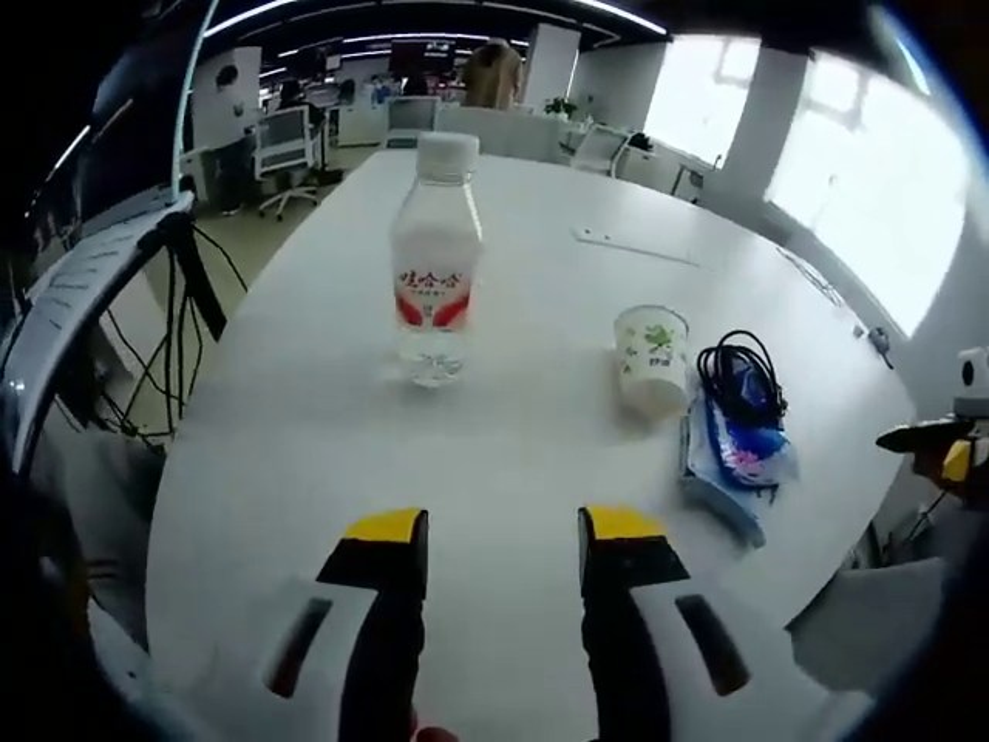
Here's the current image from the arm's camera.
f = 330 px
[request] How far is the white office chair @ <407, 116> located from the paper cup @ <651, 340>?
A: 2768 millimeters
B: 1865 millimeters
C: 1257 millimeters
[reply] A
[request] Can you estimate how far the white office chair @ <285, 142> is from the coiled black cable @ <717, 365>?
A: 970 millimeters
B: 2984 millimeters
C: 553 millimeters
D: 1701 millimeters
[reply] B
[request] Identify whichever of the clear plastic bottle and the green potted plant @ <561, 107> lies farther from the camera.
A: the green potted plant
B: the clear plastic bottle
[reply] A
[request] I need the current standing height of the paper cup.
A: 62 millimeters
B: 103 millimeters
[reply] A
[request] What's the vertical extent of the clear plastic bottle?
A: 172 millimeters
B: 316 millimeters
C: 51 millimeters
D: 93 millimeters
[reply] A
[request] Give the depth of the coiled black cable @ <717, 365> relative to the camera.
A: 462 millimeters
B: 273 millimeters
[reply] B
